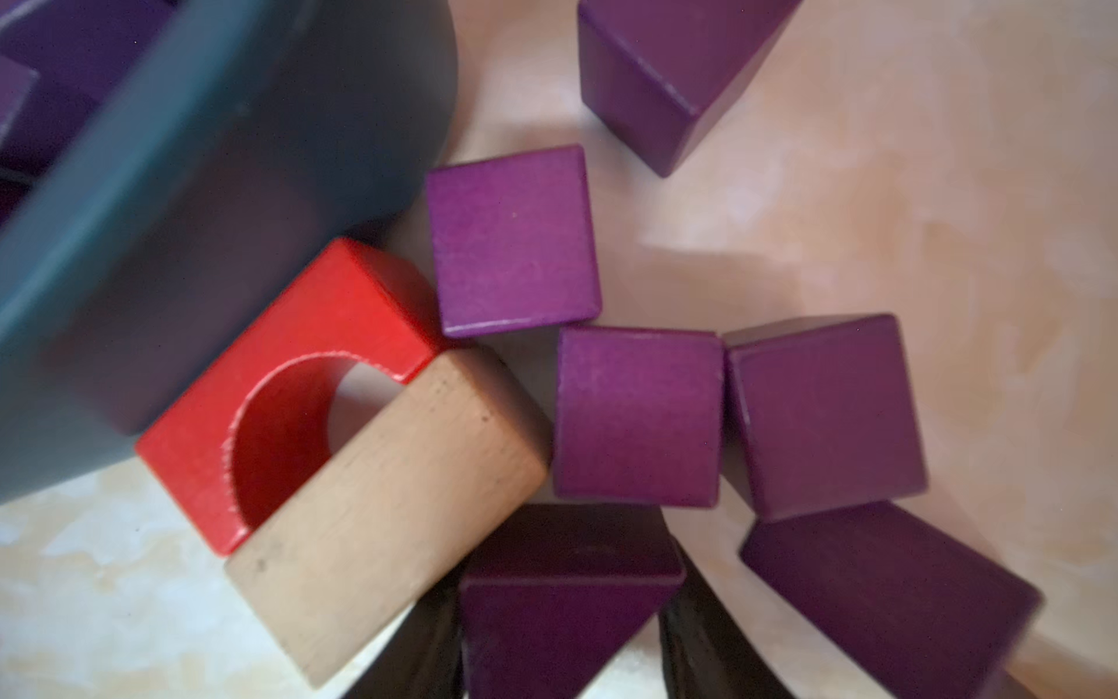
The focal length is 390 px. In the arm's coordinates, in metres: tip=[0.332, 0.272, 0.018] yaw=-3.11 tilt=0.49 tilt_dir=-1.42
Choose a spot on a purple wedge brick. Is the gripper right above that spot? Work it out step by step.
Purple wedge brick: at (568, 551)
Going straight down, the gripper lands at: (563, 560)
Error right in the image: about 0.002 m
Error up in the image: about 0.009 m
Image right, in the arm's axes = (cos(yaw), sin(yaw)) = (cos(-3.11), sin(-3.11)) = (-1.000, -0.032)
Image up, in the arm's axes = (-sin(yaw), cos(yaw)) = (0.032, -1.000)
Move = error right * image right + error up * image up = 0.002 * (-1.000, -0.032) + 0.009 * (0.032, -1.000) = (-0.002, -0.009) m
Goal = tip + move = (0.332, 0.272) + (-0.002, -0.009) = (0.330, 0.263) m
Length of the move = sqrt((-0.002)^2 + (-0.009)^2) = 0.009 m
Lined up (within 0.02 m)? 0.009 < 0.02, so yes
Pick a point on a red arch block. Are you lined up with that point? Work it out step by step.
Red arch block: at (290, 387)
Going straight down, the gripper lands at: (563, 560)
Error right in the image: about -0.057 m
Error up in the image: about 0.040 m
Image right, in the arm's axes = (cos(yaw), sin(yaw)) = (cos(-3.11), sin(-3.11)) = (-1.000, -0.032)
Image up, in the arm's axes = (-sin(yaw), cos(yaw)) = (0.032, -1.000)
Move = error right * image right + error up * image up = -0.057 * (-1.000, -0.032) + 0.040 * (0.032, -1.000) = (0.058, -0.038) m
Goal = tip + move = (0.332, 0.272) + (0.058, -0.038) = (0.390, 0.234) m
Length of the move = sqrt(0.058^2 + (-0.038)^2) = 0.069 m
Lined up (within 0.02 m)? 0.069 >= 0.02, so no
